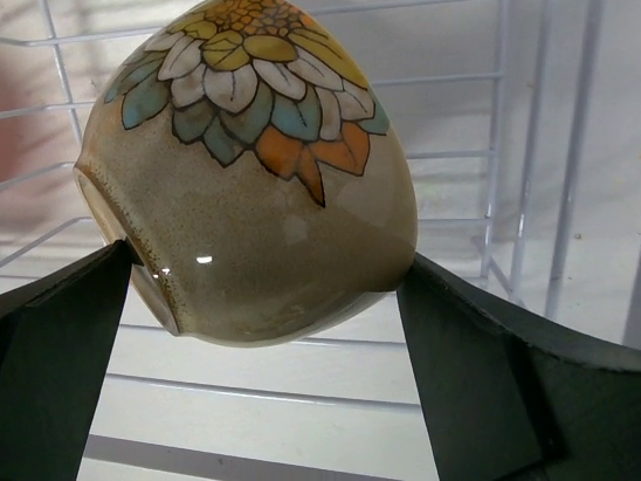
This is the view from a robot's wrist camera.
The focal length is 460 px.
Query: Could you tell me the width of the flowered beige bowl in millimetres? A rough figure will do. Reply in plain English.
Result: The flowered beige bowl has a width of 71 millimetres.
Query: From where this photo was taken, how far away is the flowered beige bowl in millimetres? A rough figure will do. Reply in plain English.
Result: The camera sees the flowered beige bowl at a depth of 103 millimetres.
